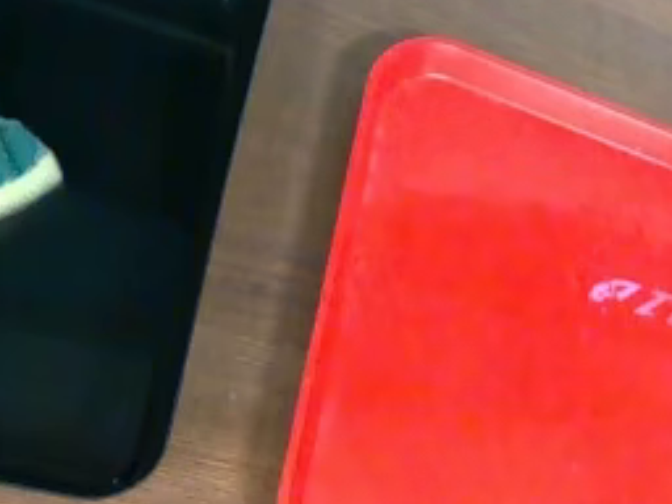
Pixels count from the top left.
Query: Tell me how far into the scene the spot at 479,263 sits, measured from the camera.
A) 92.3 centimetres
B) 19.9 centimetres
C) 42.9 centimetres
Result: C
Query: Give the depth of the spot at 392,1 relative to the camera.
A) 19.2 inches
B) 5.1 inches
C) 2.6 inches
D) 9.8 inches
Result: A
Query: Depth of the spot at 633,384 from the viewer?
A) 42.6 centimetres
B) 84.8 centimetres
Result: A
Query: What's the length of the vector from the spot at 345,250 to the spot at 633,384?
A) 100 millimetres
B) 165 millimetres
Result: B
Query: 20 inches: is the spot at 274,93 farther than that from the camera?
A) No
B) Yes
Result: A
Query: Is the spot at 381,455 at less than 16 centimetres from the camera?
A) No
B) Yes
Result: A
